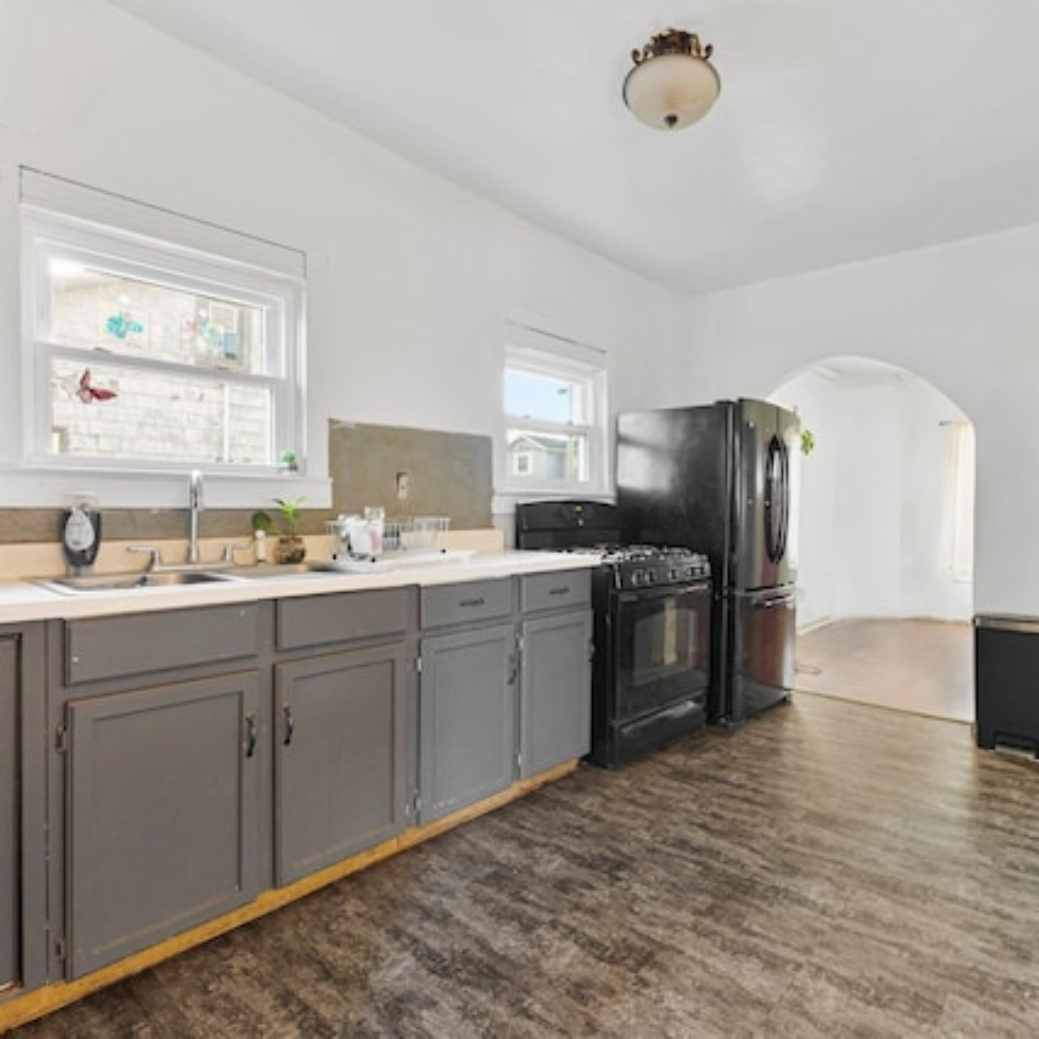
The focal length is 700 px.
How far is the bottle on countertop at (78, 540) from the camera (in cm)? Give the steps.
Endpoints: (79, 494), (79, 576)
Actual size ~ 24.7 cm
Apparent size = 576 - 494 = 82 px
Distance from the camera = focal length * actual size / apparent size = 700 * 24.7 / 82 = 210.9 cm
